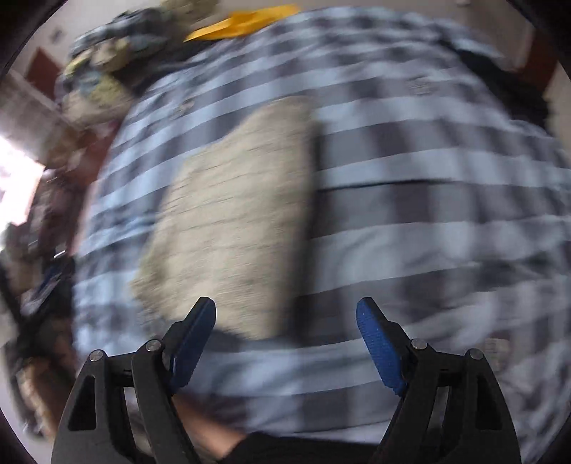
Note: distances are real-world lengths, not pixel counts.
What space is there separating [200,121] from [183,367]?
1.539 feet

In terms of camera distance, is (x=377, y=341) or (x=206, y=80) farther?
(x=206, y=80)

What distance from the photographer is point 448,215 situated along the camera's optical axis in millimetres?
212

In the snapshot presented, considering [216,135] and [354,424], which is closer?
[354,424]

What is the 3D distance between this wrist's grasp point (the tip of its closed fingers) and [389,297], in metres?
0.135

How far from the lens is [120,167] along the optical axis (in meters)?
0.458

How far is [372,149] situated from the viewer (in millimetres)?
261

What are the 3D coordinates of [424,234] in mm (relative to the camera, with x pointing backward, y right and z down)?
(-214, 158, -9)

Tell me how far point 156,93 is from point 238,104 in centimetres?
48.2

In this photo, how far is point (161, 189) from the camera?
35.2cm

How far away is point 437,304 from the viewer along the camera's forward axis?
0.623 ft

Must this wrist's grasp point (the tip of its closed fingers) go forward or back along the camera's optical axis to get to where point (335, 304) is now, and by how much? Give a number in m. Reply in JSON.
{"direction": "forward", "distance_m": 0.090}

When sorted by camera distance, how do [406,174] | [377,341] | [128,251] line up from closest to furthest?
[377,341]
[406,174]
[128,251]

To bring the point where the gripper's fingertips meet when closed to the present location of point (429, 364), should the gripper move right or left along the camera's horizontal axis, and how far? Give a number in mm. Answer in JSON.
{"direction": "right", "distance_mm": 53}

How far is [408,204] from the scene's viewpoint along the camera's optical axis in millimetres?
229

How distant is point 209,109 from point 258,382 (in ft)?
1.675

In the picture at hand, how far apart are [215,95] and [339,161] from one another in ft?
1.199

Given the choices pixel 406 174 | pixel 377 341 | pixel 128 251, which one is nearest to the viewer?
pixel 377 341

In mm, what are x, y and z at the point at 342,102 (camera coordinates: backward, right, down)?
(-302, 95, -232)

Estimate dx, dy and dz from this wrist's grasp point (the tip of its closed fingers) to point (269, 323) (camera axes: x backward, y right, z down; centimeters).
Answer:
(-7.2, -1.7, 4.2)

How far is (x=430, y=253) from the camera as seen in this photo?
20.7 cm

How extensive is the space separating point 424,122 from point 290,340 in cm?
36.2

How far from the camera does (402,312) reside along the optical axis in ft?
0.650

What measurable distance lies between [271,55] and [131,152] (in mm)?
450

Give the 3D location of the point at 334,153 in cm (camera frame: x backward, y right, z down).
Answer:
(-27.3, 6.6, -11.8)

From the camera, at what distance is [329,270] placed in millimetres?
232

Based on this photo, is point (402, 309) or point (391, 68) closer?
point (402, 309)
